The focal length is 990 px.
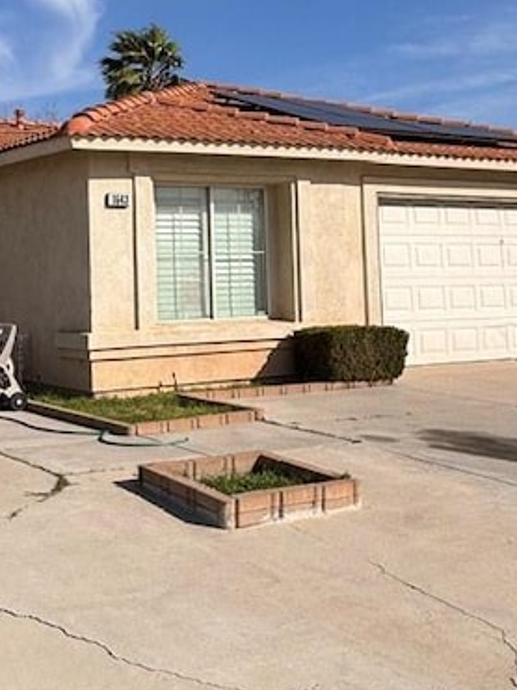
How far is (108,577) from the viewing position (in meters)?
5.74

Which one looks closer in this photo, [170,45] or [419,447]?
[419,447]

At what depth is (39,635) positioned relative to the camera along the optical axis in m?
4.86

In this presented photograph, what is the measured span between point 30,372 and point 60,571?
7910 millimetres

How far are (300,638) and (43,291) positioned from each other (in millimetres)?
8778

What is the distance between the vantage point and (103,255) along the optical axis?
11911 mm

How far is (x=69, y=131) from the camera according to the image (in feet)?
37.2

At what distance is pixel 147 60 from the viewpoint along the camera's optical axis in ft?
103

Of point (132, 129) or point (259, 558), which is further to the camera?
point (132, 129)

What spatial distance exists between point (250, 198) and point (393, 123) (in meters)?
4.29

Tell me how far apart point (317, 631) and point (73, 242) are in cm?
795

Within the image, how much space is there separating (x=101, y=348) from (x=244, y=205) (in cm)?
315

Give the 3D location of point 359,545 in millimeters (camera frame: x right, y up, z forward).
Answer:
(598, -1206, 6414)

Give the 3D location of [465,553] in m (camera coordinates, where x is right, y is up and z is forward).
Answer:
(1.21, -1.22, 6.34)

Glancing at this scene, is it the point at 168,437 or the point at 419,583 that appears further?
the point at 168,437

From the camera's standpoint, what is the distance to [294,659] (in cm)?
475

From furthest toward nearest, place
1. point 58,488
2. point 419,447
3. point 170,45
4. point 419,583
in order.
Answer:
point 170,45, point 419,447, point 58,488, point 419,583

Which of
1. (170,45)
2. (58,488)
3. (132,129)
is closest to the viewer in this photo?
(58,488)

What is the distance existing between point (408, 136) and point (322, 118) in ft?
4.56

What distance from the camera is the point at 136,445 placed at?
31.2 feet

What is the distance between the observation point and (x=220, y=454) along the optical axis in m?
8.21

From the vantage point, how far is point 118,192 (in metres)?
12.0

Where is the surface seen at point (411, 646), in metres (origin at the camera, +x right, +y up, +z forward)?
(0.69, -1.37, 4.94)
